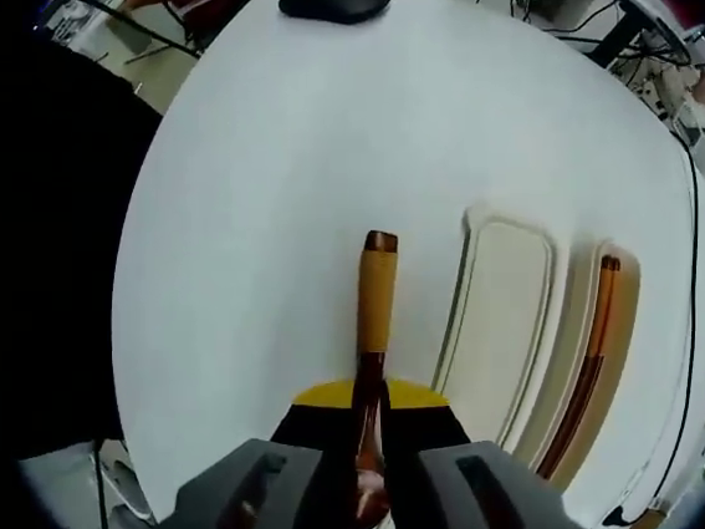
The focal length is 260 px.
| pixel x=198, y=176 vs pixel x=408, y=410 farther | pixel x=198, y=176 |
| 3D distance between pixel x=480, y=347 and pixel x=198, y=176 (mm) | 188 |
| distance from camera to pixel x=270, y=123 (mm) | 136 |
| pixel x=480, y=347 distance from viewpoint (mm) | 116 |
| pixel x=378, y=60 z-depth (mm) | 134 |
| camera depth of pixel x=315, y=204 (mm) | 129 |
